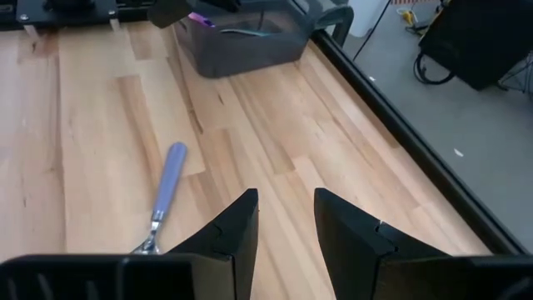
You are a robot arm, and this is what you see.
Euclidean distance to the slim handle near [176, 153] from fingertips ... 21.4 centimetres
